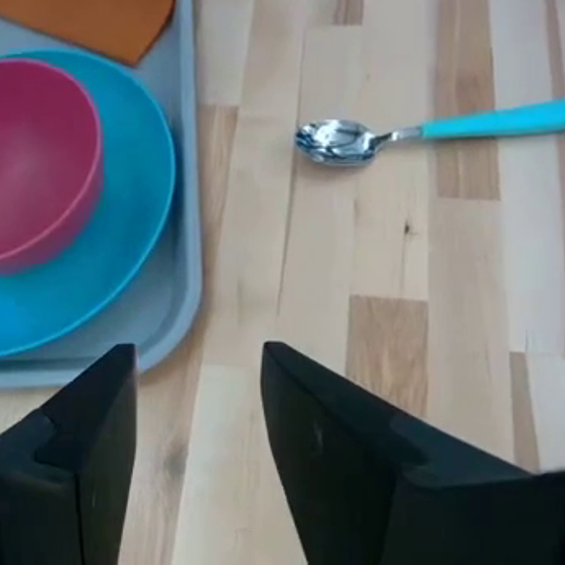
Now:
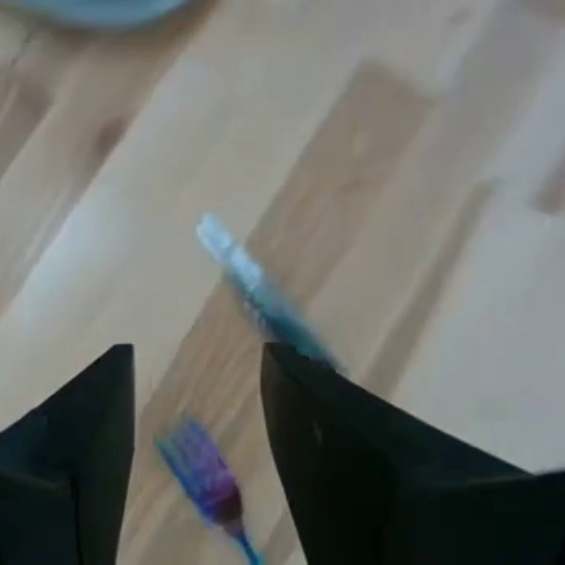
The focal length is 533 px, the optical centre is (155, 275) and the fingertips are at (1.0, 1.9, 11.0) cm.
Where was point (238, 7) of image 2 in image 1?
[229, 308]
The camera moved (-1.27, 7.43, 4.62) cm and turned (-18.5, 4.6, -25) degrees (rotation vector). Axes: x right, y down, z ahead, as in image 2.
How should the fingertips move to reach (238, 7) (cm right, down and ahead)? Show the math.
Same point in image 1: (229, 308)
Lens distortion: small
Corrected for the turn = (229, 308) rotated by (18.5, -4.6, 25) degrees = (205, 158)
Disparity in y = 158 - 7 = 151 px
Pixels from centre = 158 - 275 = -117 px
Depth = (focal length · move down - pixels from centre · move ahead) / disparity = (533 · 7.43 - (-117) · 4.62) / 151 = (3960.19 - (-540.54)) / 151 = 4500.73 / 151 = 29.8 cm
Right of the camera ≈ 4.7 cm
Down from the camera ≈ -15.2 cm
Offset = (right, down, depth) - fingertips = (4.7, -15.2, 29.8) - (1.0, 1.9, 11.0) = (3.7, -17.1, 18.8) cm
Between the fingers? no
